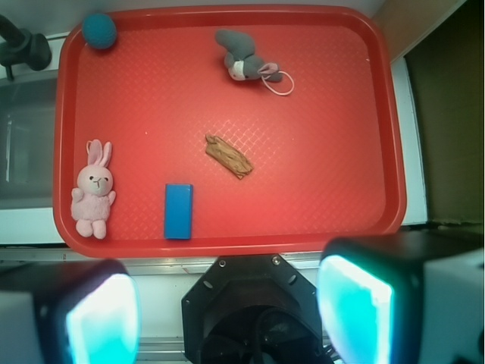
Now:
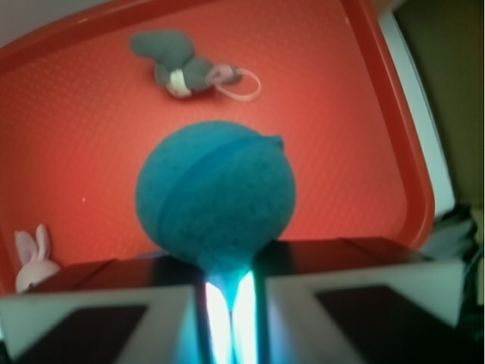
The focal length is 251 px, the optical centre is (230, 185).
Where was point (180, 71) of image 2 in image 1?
[242, 61]
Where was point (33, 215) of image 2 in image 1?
[105, 134]
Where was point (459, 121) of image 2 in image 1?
[439, 150]
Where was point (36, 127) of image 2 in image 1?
[127, 75]
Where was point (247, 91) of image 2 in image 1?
[283, 89]
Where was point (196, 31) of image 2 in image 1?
[258, 41]
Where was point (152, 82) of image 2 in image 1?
[219, 66]
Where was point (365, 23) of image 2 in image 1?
[380, 64]
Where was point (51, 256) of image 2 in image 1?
[108, 166]
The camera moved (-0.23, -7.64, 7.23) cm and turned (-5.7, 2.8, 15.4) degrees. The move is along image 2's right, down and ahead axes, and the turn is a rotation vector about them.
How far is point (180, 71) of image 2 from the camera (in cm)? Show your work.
Same point in image 1: (242, 61)
Lens distortion: small
Corrected for the turn = (242, 61) rotated by (5.7, -2.8, -15.4) degrees = (191, 31)
Shift in y = 31 - 71 = -40 px
Pixels from centre = 31 - 185 = -154 px
Depth = (focal length * move down - pixels from centre * move ahead) / shift = (251 * (-7.64) - (-154) * 7.23) / (-40) = (-1917.64 - (-1113.42)) / (-40) = -804.22 / (-40) = 20.1 cm
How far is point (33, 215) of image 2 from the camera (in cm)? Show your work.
Same point in image 1: (105, 134)
Lens distortion: too large to triangulate
Depth: about 22.4 cm
